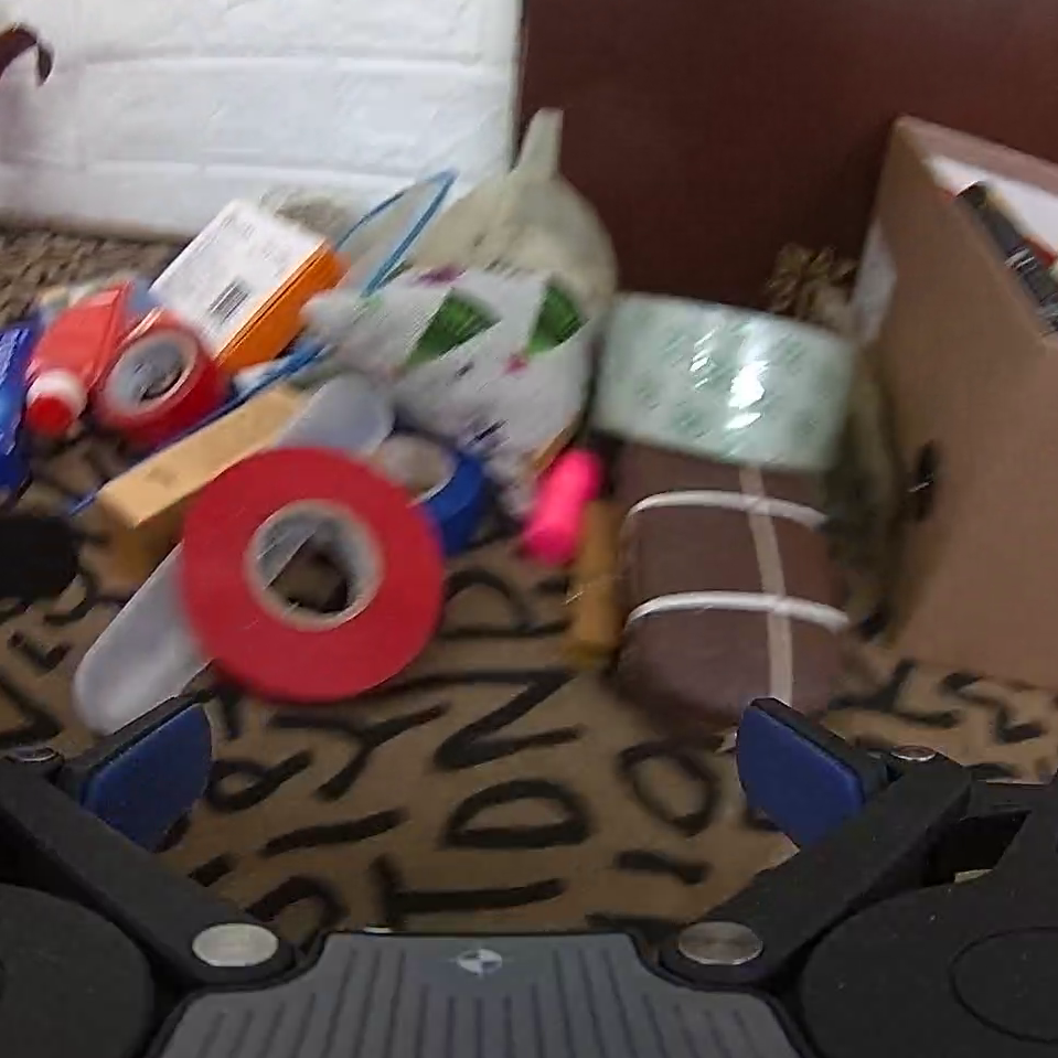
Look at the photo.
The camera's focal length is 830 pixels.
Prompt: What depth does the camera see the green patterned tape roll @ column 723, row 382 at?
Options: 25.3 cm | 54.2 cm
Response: 25.3 cm

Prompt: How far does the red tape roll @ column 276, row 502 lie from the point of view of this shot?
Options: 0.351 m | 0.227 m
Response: 0.227 m

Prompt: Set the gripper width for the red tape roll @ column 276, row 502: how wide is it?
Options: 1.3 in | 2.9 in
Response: 2.9 in

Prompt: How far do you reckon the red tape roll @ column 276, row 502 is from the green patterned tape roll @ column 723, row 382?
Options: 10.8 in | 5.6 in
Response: 5.6 in

